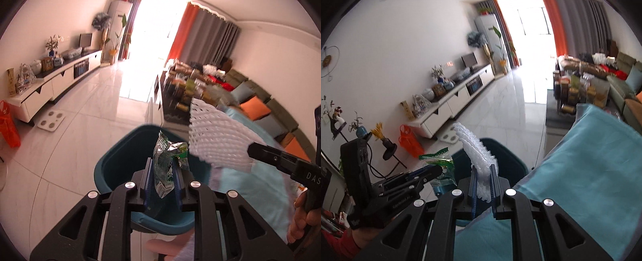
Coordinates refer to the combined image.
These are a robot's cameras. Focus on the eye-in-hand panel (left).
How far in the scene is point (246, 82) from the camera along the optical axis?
2.363m

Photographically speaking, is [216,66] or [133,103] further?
[216,66]

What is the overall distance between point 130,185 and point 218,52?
5115 mm

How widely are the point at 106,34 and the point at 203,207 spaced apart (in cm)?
406.2

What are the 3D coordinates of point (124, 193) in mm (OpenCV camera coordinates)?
(-22, 37, 65)

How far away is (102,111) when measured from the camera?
1412 millimetres

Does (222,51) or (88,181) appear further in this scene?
(222,51)

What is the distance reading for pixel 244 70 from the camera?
2.746 metres

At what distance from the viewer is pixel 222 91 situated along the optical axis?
7.049ft

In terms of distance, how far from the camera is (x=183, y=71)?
2143mm

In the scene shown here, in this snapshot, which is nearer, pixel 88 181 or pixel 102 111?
pixel 88 181

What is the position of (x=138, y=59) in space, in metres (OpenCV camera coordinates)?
(-0.838, -2.647, 3.939)

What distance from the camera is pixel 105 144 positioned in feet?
3.524

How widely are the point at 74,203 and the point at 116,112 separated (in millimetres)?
1175

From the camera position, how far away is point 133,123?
1.417m

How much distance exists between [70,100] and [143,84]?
1502 mm

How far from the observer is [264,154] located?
97mm
